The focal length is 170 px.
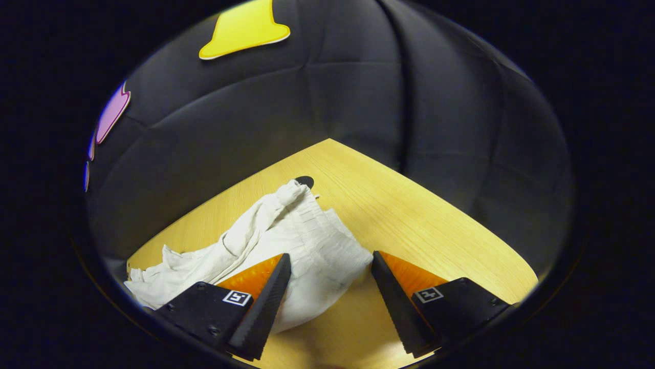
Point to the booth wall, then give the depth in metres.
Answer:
(256, 123), 0.278 metres

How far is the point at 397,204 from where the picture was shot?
187mm

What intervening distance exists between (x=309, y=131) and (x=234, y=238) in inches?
11.75

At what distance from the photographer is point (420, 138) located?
14.23 inches

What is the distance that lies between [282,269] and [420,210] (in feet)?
0.53

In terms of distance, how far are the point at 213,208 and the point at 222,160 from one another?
0.378 ft

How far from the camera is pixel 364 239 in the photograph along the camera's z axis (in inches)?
6.42

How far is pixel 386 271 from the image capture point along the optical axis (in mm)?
101

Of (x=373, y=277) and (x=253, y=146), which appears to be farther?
(x=253, y=146)

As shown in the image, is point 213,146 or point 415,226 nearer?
point 415,226

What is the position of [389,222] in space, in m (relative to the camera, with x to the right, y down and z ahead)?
(0.069, 0.043, 0.172)

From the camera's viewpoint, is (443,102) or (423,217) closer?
(423,217)

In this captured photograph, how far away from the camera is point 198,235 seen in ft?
0.73

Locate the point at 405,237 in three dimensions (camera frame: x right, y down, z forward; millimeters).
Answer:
(80, 58, 151)

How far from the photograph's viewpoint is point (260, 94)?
239mm

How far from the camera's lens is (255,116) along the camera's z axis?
26.7cm

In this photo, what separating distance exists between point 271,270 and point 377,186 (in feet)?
0.58

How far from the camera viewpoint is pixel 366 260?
132 mm

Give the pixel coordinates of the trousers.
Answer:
[307,246]
